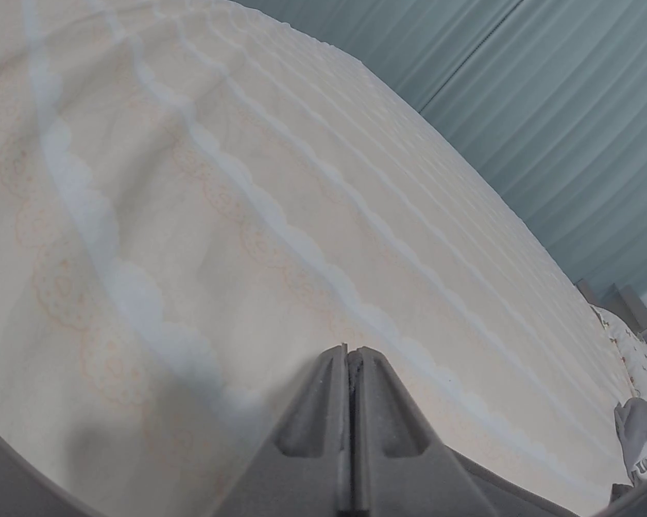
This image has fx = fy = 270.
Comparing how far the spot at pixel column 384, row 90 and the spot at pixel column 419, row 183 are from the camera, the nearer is the spot at pixel column 419, row 183.
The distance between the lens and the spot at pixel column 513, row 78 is 88.5 cm.
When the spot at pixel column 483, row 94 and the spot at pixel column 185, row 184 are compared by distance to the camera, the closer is the spot at pixel column 185, row 184.
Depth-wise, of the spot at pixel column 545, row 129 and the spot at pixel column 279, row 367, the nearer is the spot at pixel column 279, row 367.
